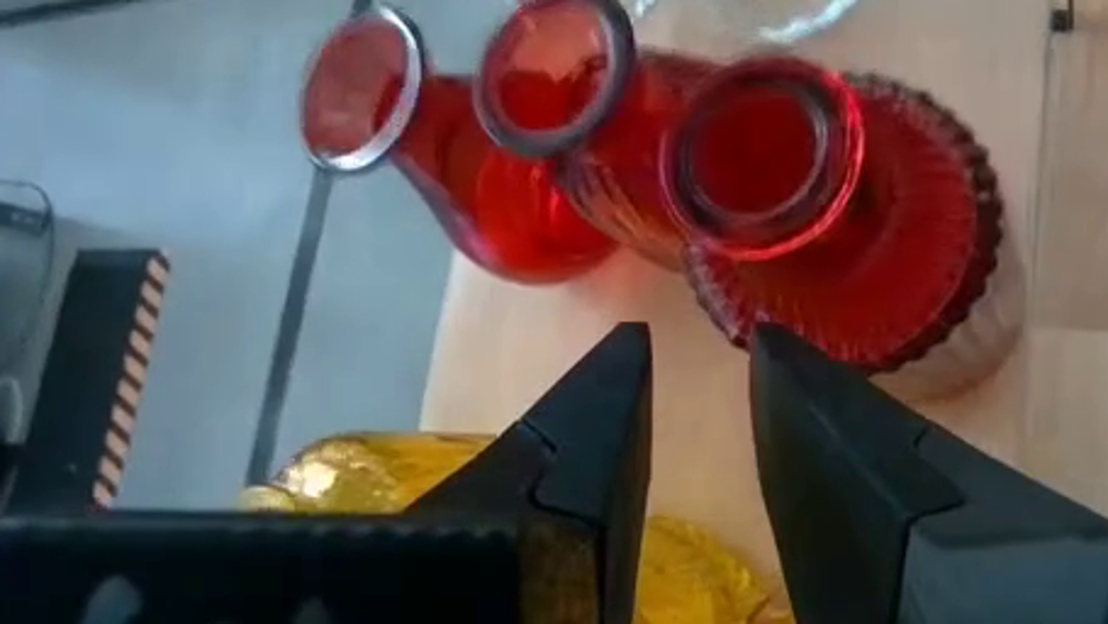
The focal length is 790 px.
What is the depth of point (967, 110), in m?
0.221
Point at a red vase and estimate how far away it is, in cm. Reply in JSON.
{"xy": [385, 108], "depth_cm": 19.1}
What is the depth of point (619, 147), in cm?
15.7
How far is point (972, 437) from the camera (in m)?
0.200
